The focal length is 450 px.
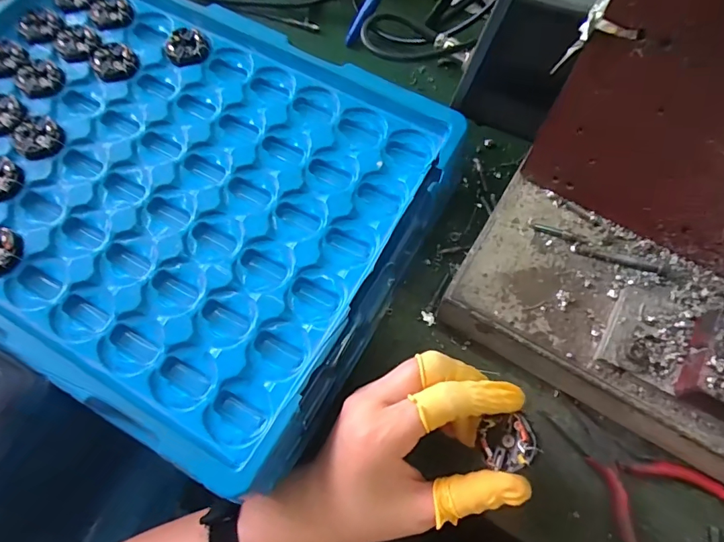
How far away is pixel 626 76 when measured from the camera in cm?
22.0

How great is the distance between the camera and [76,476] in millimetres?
456

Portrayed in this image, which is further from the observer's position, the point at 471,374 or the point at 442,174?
the point at 442,174

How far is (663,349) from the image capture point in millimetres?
242

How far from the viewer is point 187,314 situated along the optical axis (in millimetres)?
276

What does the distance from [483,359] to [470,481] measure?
0.10m

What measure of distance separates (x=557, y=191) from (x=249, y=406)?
9.08 inches

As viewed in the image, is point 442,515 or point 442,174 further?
point 442,174

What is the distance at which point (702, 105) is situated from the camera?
0.21m

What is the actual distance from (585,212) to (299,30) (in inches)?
11.99

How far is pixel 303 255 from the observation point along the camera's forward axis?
28.7 cm

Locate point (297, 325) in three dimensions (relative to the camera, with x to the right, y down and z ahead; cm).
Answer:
(-3.9, 3.3, 27.2)

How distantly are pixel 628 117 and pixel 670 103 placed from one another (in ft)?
0.06

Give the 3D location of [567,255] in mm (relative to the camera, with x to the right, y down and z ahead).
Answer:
(126, -9, 276)

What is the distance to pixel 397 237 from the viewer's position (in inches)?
11.30

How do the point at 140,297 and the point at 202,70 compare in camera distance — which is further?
the point at 202,70

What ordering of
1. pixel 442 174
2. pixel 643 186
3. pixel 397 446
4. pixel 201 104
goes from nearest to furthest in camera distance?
1. pixel 397 446
2. pixel 643 186
3. pixel 442 174
4. pixel 201 104

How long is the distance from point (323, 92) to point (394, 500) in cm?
27.5

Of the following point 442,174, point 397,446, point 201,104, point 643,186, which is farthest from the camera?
point 201,104

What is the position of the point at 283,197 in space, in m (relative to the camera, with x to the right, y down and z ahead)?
(-0.053, -0.050, 0.306)

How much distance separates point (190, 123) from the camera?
0.33 meters

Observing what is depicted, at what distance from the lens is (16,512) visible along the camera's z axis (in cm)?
39.6

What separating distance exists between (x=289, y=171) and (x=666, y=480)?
1.014 feet
